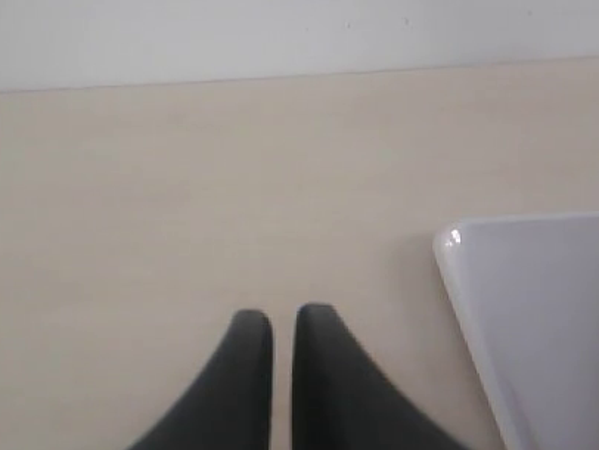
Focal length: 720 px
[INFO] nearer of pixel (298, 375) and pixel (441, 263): pixel (298, 375)
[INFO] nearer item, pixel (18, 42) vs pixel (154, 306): pixel (154, 306)
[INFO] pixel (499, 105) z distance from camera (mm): 602
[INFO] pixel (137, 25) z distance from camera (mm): 626
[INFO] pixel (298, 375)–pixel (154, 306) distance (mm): 313
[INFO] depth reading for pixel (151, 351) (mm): 378
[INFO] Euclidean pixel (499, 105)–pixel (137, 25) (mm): 316
